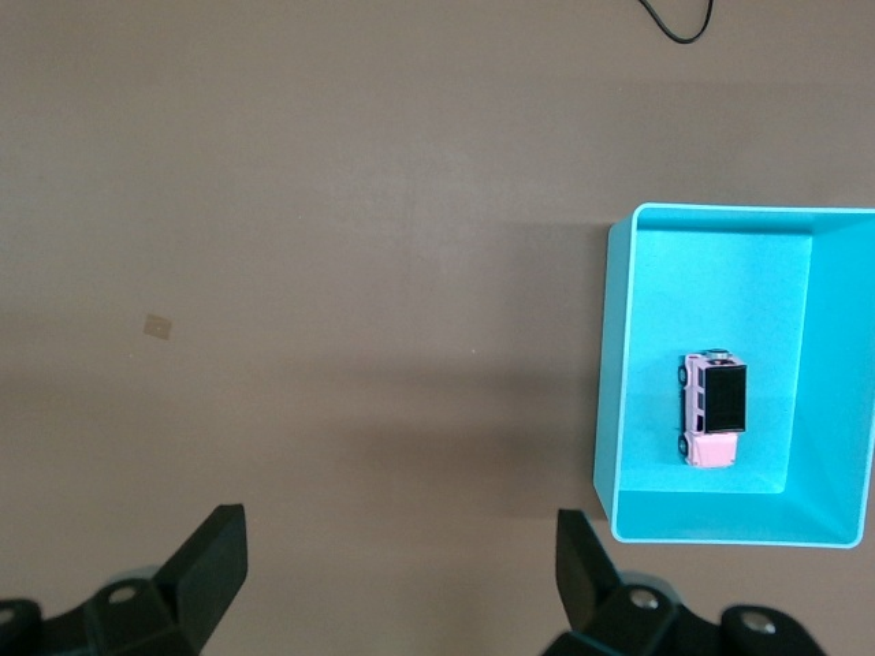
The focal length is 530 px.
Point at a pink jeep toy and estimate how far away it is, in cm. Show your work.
Position in the image: (712, 376)
Edge pixels: (712, 349), (712, 468)
Apparent size = 468 - 349 = 119 px
True size ~ 12.9 cm
Distance from the camera = focal length * true size / apparent size = 530 * 12.9 / 119 = 57.5 cm
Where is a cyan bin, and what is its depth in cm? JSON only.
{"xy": [770, 286], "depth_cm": 57.5}
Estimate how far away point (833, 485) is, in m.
0.533
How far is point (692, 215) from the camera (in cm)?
50.1
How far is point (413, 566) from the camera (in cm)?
61.6
